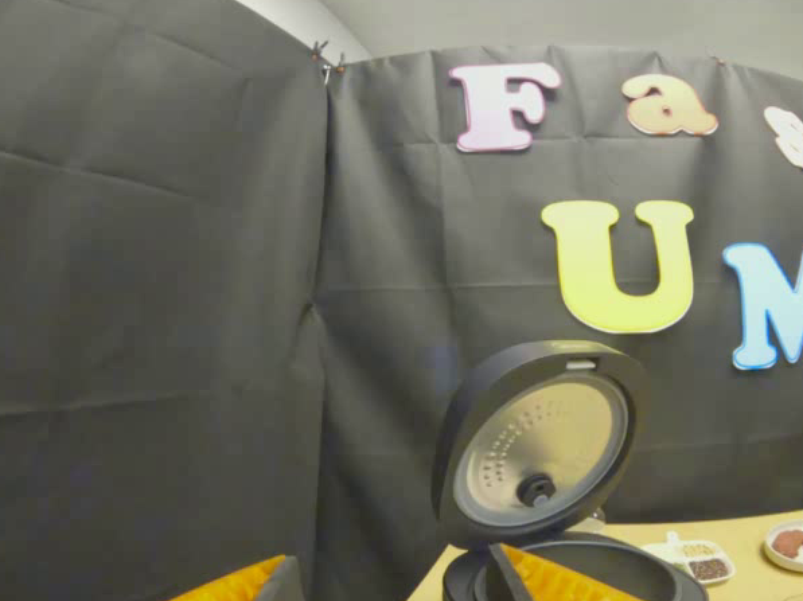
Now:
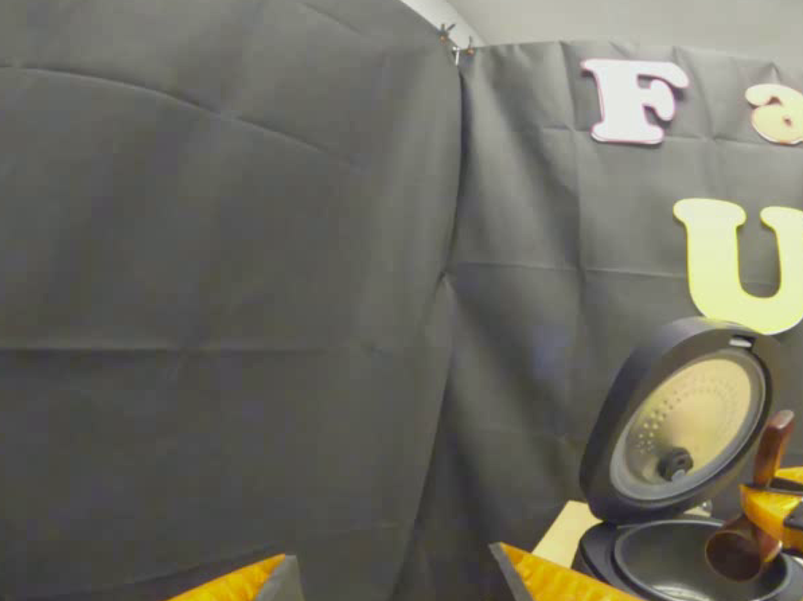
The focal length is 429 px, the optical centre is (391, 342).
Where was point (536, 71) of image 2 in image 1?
[404, 85]
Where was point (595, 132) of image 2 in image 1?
[460, 143]
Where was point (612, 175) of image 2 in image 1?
[478, 186]
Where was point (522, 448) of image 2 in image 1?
[410, 470]
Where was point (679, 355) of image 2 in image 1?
[510, 386]
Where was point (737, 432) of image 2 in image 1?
[604, 449]
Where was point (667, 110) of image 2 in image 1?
[536, 113]
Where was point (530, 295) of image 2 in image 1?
[398, 317]
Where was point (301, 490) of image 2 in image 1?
[189, 533]
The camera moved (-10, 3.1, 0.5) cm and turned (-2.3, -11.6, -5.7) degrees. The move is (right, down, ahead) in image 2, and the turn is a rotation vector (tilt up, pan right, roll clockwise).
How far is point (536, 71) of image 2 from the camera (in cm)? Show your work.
Match in image 1: (404, 85)
Lens distortion: too large to triangulate
Estimated depth: about 99.0 cm
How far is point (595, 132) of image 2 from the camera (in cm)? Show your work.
Match in image 1: (460, 143)
Lens distortion: too large to triangulate
Estimated depth: about 90.5 cm
